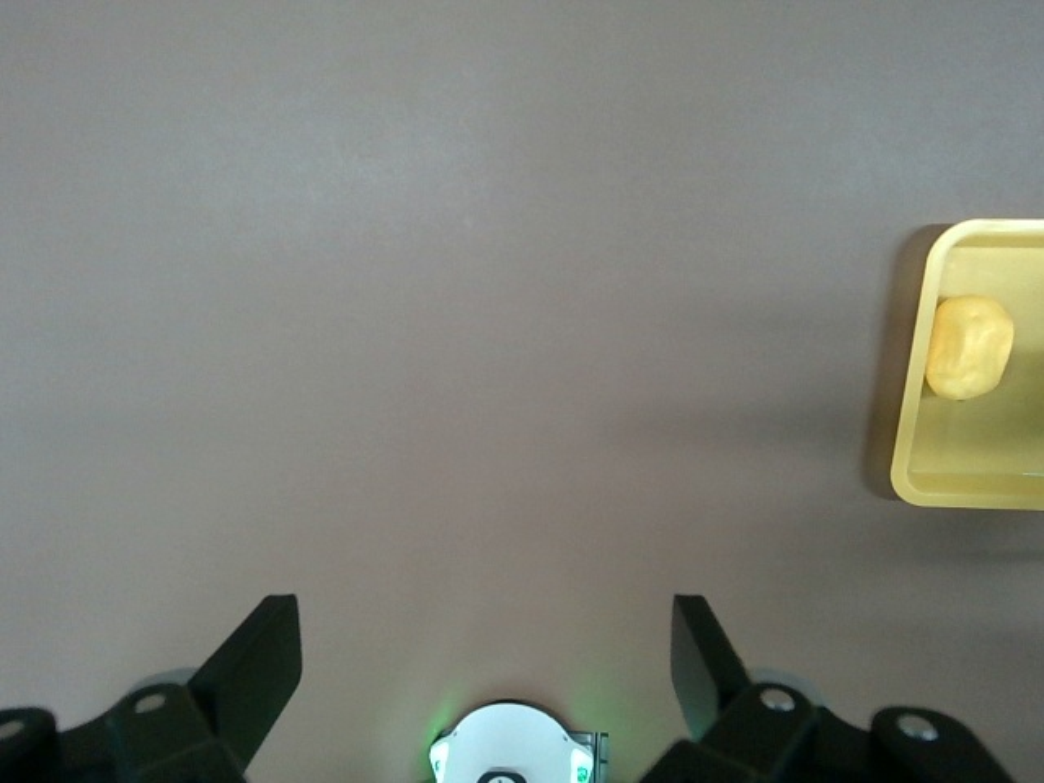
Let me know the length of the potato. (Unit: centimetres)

9.0 centimetres.

